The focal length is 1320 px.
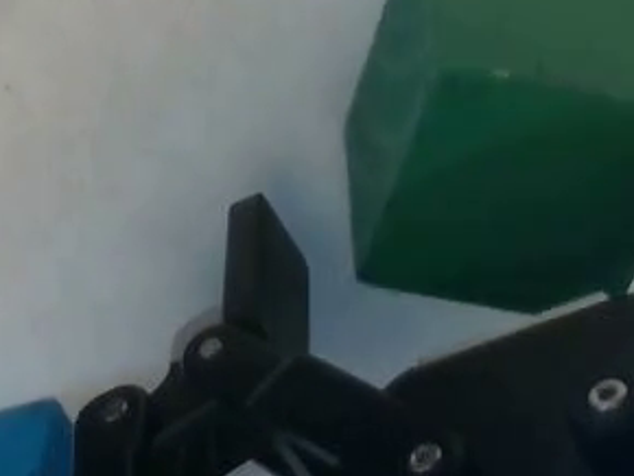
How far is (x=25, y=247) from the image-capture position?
0.298 metres

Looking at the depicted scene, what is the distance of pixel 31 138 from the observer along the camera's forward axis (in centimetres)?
28.0

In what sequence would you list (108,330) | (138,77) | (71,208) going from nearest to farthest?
(138,77), (71,208), (108,330)

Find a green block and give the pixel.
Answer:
[514, 121]

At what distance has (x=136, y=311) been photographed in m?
0.312

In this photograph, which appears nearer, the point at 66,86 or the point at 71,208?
the point at 66,86

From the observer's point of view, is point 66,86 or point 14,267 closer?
point 66,86

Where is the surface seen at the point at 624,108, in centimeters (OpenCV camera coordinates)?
(4.5, -1.9, 19.6)

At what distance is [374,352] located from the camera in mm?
323

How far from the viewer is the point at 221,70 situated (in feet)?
0.889

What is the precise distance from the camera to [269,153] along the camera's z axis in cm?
28.4

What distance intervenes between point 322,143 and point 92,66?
1.98 inches

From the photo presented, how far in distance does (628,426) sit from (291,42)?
0.148 meters

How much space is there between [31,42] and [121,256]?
0.187 ft

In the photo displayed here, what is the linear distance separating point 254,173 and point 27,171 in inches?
1.91

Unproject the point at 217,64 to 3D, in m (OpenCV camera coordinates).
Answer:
(-0.020, -0.035, 0.270)

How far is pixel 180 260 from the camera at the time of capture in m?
0.303

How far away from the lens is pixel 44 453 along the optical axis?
1.038ft
